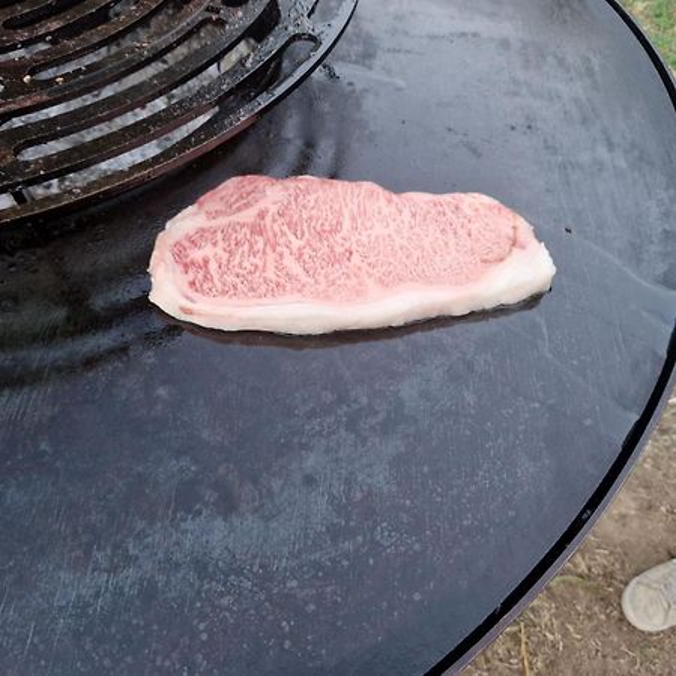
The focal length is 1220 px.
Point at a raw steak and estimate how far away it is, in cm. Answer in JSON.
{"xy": [341, 257], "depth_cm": 75.7}
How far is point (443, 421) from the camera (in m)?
0.690
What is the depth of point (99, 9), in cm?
82.7
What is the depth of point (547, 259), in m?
0.745
